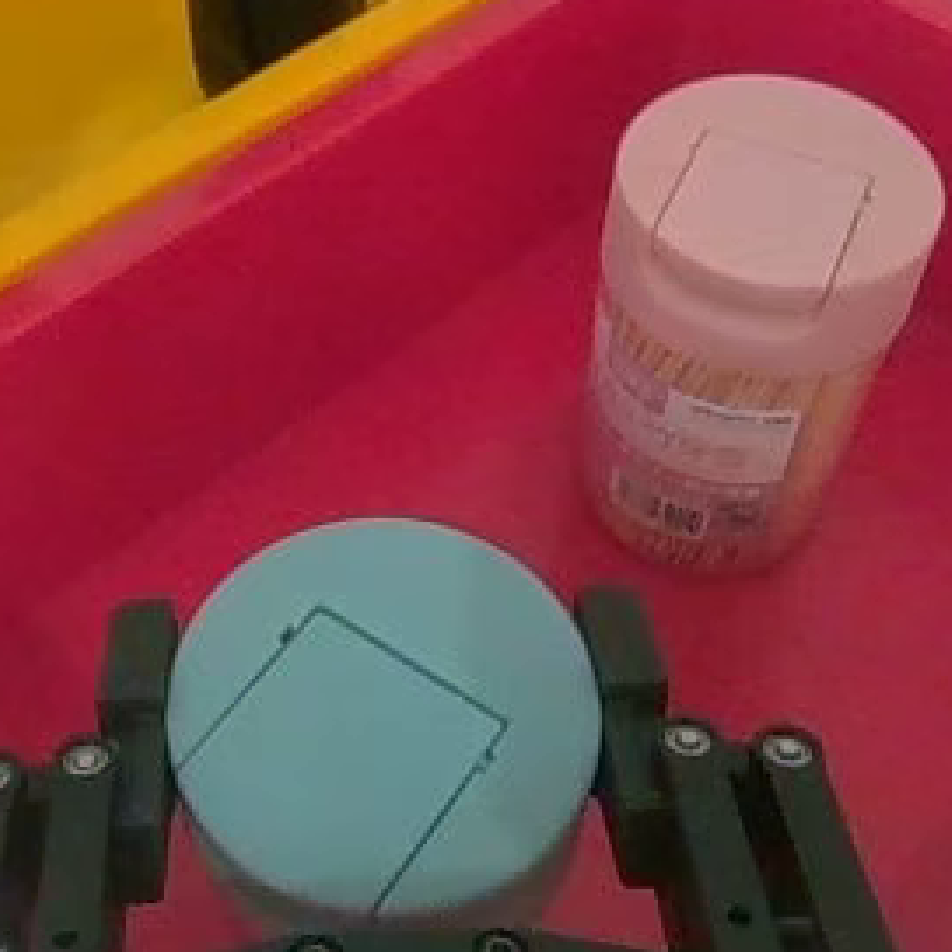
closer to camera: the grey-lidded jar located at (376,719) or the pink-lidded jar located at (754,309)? It's the grey-lidded jar.
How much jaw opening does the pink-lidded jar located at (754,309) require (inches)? Around 1.8 inches across.
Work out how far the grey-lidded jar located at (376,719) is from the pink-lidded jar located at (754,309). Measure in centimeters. ~9.1 centimeters
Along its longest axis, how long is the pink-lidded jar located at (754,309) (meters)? About 0.087 meters, I think.
